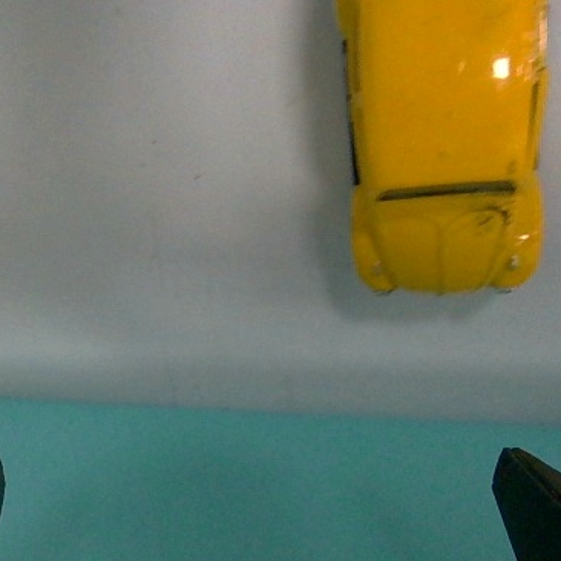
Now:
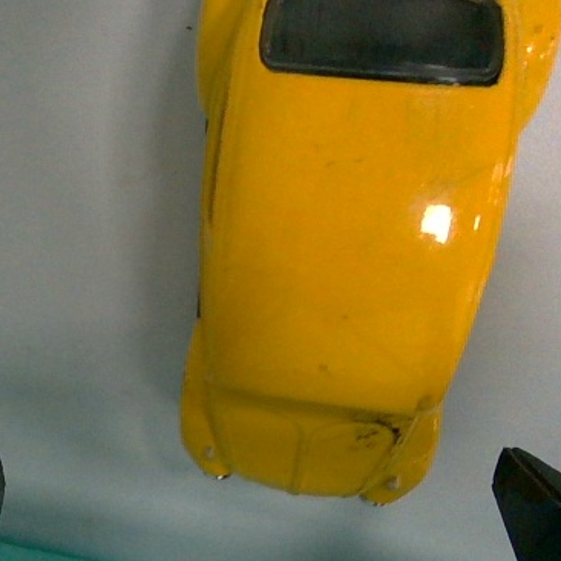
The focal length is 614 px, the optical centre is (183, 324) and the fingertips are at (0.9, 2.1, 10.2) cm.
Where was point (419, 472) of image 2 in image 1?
[532, 255]
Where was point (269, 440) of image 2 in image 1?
[417, 242]
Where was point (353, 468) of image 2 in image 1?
[480, 251]
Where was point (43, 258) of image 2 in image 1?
[241, 170]
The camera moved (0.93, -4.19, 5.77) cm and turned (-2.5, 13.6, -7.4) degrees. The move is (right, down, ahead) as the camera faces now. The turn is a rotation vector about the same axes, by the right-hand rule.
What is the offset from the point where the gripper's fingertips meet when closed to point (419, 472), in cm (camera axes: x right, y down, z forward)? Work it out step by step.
Same point in image 1: (532, 255)
Lens distortion: small
Corrected for the turn = (532, 255) rotated by (2.5, -13.6, 7.4) degrees = (367, 268)
Shift in y = 268 − 472 = -204 px
Pixels from centre = 268 − 324 = -56 px
Depth = (focal length × move down − pixels from centre × move ahead) ÷ shift = (614 × (-4.19) − (-56) × 5.77) ÷ (-204) = (-2572.66 − (-323.12)) ÷ (-204) = -2249.54 ÷ (-204) = 11.0 cm
Right of the camera = (x − centre x) × depth ÷ focal length = (419 − 183) × 11.0 ÷ 614 = 4.2 cm
Down from the camera = (y − centre y) × depth ÷ focal length = (472 − 324) × 11.0 ÷ 614 = 2.7 cm
Offset = (right, down, depth) − fingertips = (4.2, 2.7, 11.0) − (0.9, 2.1, 10.2) = (3.3, 0.6, 0.8) cm
Would closing now pinch that exact spot? maybe
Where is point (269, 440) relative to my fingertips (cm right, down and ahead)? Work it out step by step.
Same point in image 1: (417, 242)
Lens distortion: small
Corrected for the turn = (417, 242) rotated by (2.5, -13.6, 7.4) degrees = (272, 240)
Shift in y = 240 − 440 = -200 px
Pixels from centre = 240 − 324 = -84 px
Depth = (focal length × move down − pixels from centre × move ahead) ÷ shift = (614 × (-4.19) − (-84) × 5.77) ÷ (-200) = (-2572.66 − (-484.68)) ÷ (-200) = -2087.98 ÷ (-200) = 10.4 cm
Right of the camera = (x − centre x) × depth ÷ focal length = (269 − 183) × 10.4 ÷ 614 = 1.5 cm
Down from the camera = (y − centre y) × depth ÷ focal length = (440 − 324) × 10.4 ÷ 614 = 2.0 cm
Offset = (right, down, depth) − fingertips = (1.5, 2.0, 10.4) − (0.9, 2.1, 10.2) = (0.6, -0.1, 0.2) cm
Would closing now pinch that exact spot? yes
